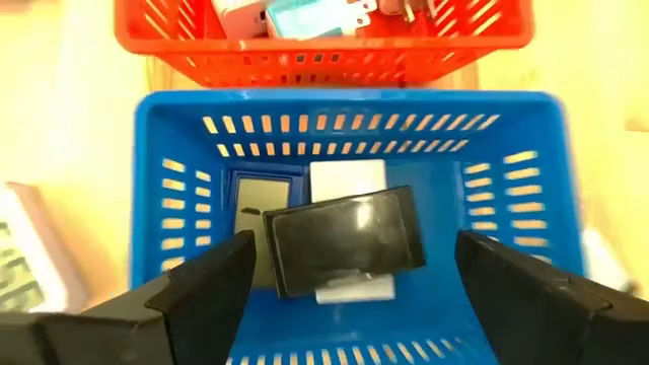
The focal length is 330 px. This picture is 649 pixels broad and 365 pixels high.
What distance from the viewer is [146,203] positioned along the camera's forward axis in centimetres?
10.3

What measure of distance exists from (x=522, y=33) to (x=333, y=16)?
7.8 centimetres

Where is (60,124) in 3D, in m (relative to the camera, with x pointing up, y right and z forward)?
(0.030, -0.129, 0.156)

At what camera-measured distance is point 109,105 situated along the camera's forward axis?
16.0cm

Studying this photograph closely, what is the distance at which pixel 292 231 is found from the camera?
135 mm

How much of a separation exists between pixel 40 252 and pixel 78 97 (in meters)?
0.075

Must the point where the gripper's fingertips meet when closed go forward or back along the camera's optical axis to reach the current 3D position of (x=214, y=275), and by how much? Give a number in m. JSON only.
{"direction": "back", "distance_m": 0.035}

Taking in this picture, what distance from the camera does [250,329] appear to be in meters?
0.155

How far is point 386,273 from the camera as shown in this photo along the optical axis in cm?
13.7

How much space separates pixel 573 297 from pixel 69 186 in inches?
7.61

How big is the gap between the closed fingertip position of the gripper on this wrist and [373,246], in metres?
0.030

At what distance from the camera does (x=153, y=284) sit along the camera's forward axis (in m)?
0.067

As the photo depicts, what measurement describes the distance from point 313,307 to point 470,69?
0.155m

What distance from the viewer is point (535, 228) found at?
0.134 m

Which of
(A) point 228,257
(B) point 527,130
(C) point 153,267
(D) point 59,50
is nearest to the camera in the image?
(A) point 228,257

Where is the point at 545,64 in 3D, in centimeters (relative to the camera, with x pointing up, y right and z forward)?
(7.2, 12.9, 19.2)

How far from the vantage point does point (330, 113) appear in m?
0.122

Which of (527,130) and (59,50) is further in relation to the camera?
(59,50)

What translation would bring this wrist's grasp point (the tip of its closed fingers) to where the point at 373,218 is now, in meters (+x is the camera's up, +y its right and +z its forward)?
(0.005, 0.009, 0.028)

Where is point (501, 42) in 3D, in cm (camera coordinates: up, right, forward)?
(5.5, 6.7, 12.5)

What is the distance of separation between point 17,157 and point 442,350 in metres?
0.217

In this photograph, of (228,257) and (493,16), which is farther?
(493,16)

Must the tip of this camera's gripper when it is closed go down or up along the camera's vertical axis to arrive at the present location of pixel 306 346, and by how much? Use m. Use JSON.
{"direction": "down", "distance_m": 0.057}

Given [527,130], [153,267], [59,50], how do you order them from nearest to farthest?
1. [153,267]
2. [527,130]
3. [59,50]

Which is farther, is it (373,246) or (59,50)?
(59,50)

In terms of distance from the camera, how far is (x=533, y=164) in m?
0.133

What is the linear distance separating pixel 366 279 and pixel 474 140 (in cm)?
8.3
